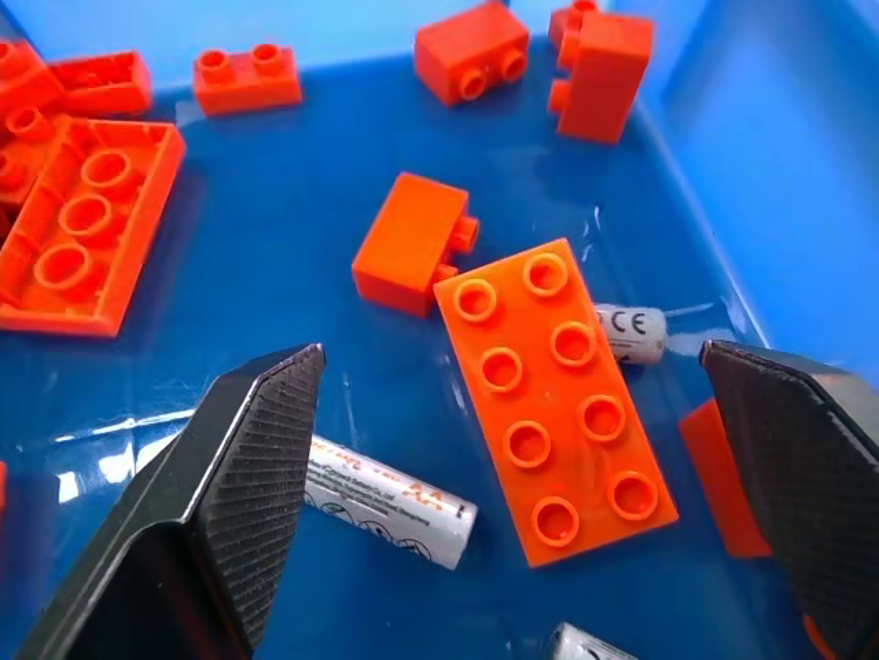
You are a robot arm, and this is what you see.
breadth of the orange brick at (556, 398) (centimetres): 2.9
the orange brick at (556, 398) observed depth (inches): 4.2
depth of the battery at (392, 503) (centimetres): 10.4
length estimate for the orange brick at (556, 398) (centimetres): 5.9
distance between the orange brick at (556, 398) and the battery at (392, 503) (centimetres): 3.8
